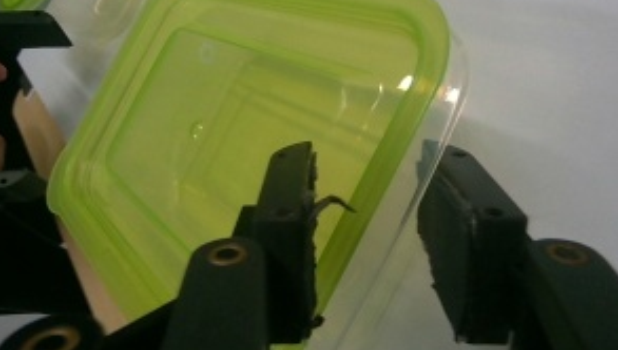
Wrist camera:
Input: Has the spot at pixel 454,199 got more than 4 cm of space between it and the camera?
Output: Yes.
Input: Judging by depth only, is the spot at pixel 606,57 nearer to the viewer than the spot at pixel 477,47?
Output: Yes.
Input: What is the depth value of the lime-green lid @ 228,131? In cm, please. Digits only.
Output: 21.2
